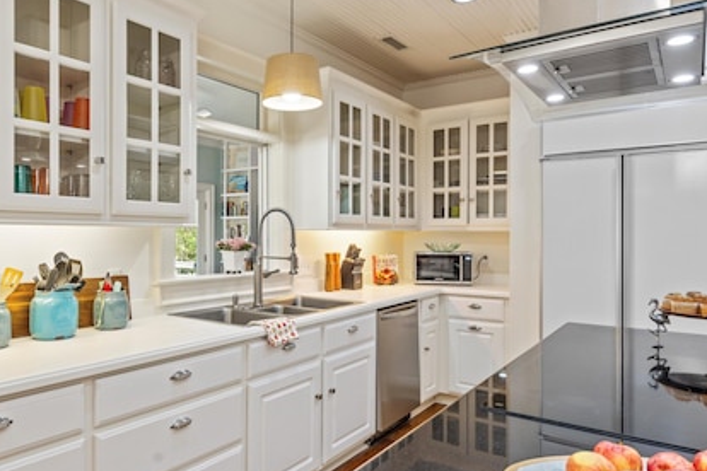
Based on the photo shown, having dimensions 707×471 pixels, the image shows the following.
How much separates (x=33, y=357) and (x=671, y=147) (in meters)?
3.21

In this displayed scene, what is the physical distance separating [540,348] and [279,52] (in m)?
2.40

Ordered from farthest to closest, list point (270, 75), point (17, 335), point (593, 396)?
point (270, 75) → point (17, 335) → point (593, 396)

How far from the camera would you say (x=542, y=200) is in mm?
3426

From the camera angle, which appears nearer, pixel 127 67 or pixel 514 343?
pixel 127 67

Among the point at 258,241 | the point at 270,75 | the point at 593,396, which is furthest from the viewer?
the point at 258,241

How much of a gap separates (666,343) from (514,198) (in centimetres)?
159

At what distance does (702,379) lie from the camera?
5.76ft

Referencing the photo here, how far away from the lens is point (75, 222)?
196 centimetres

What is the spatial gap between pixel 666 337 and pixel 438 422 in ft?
5.48

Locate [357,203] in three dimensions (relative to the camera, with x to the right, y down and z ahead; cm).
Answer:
(2, -22, 381)

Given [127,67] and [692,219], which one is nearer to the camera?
[127,67]

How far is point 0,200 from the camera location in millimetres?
1708

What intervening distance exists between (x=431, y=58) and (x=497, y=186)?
3.76 ft

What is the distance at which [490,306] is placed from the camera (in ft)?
13.1

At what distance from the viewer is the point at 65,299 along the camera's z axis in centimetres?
199

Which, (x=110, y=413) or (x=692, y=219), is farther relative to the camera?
(x=692, y=219)

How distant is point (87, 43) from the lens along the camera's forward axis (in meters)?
2.01

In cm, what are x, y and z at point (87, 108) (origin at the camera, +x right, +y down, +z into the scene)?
(-103, -49, 201)

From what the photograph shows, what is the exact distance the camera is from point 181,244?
2836 millimetres

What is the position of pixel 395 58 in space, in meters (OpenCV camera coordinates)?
(0.31, -1.40, 4.38)

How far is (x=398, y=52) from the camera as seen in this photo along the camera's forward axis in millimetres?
4224

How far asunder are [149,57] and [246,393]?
1.50 meters
